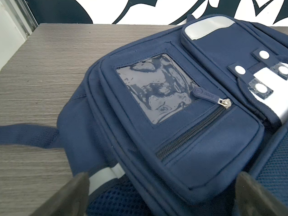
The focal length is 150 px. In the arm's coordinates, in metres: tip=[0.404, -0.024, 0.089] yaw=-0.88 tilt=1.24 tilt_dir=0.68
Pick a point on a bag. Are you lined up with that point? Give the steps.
Bag: at (196, 130)
Spot straight below the gripper: (157, 191)
Offset right in the image ≈ 0.036 m
Offset up in the image ≈ 0.048 m
Image right, in the arm's axes = (cos(yaw), sin(yaw)) = (cos(-0.88), sin(-0.88)) = (0.637, -0.771)
Image up, in the arm's axes = (-sin(yaw), cos(yaw)) = (0.771, 0.637)
Move = offset right × image right + offset up × image up = 0.036 × (0.637, -0.771) + 0.048 × (0.771, 0.637) = (0.060, 0.003) m
Target = tip + move = (0.404, -0.024) + (0.060, 0.003) = (0.464, -0.021) m
Distance to move = √(0.060² + 0.003²) = 0.060 m
Lined up (within 0.02 m)? 0.060 ≥ 0.02, so no
